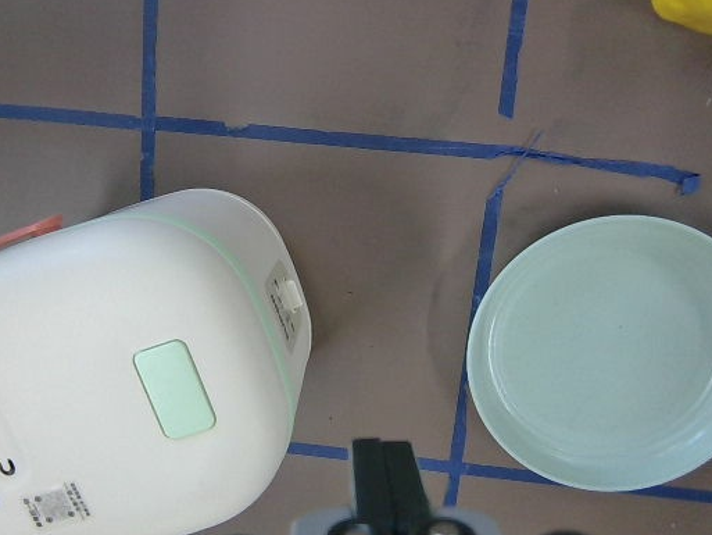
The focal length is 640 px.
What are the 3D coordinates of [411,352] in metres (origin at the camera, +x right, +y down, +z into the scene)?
(0.040, 0.061, 0.470)

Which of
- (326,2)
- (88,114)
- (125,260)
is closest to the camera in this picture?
(125,260)

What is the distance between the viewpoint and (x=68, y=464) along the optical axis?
296 millimetres

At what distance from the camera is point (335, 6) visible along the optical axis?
0.411 metres

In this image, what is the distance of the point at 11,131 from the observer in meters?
0.448

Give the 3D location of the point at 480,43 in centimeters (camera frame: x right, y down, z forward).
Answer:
(8.1, -14.5, 41.2)

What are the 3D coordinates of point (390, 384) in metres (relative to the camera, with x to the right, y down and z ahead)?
(0.025, 0.086, 0.477)

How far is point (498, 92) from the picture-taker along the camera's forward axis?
1.375 ft

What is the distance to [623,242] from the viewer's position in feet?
1.396

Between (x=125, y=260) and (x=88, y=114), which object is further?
(x=88, y=114)

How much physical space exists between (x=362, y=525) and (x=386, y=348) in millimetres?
354

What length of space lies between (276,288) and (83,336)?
11.0cm

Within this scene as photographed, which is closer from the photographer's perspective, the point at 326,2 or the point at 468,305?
the point at 326,2

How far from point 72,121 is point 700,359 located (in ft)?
1.526

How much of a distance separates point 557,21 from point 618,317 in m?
0.201

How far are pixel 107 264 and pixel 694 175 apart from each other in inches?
14.47

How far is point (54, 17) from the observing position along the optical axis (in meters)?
0.425

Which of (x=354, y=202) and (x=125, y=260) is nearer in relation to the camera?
(x=125, y=260)

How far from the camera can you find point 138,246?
0.280 meters

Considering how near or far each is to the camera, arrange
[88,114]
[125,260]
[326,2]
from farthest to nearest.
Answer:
[88,114]
[326,2]
[125,260]

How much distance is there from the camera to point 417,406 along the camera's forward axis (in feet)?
1.576

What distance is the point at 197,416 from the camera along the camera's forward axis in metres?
0.289

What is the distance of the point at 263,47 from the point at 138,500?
28.5cm
